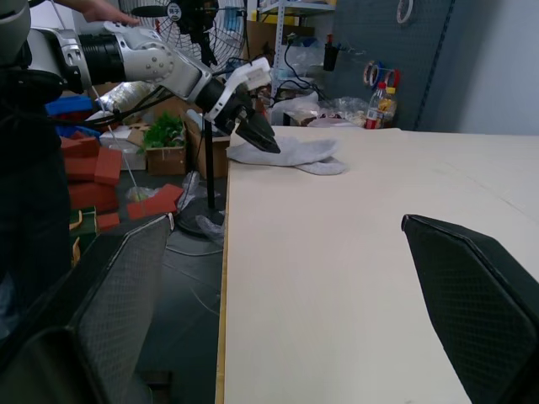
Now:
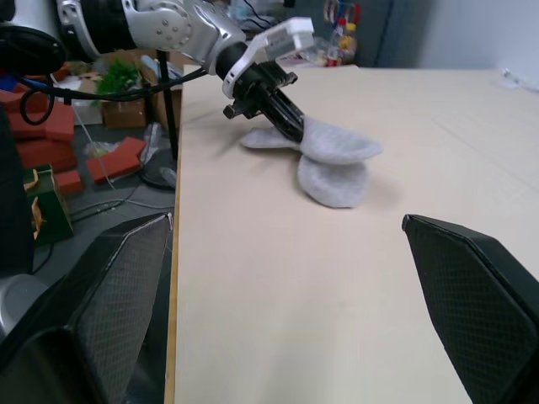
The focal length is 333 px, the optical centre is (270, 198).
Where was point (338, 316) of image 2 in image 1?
out of view
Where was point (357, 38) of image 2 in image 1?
[397, 101]
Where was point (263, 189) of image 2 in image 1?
[311, 257]
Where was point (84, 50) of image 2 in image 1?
moved
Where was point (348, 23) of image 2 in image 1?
[387, 87]
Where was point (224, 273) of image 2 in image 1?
[273, 351]
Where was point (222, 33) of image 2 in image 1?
moved
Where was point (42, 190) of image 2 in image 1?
[84, 231]
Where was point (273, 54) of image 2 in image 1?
moved
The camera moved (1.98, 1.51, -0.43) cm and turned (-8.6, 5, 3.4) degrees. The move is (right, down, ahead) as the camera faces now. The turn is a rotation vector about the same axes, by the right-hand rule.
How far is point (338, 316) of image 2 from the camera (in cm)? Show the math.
In image 1: out of view, so can't triangulate
Depth ≈ 20.4 cm
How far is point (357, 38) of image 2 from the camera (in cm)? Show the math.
In image 1: (397, 101)
Lens distortion: small
Without the rotation = (397, 101) rotated by (8.6, -5, -3.4) degrees = (363, 41)
Shift in x = 363 − 357 = 6 px, too small to triangulate
Depth ≈ 115.6 cm
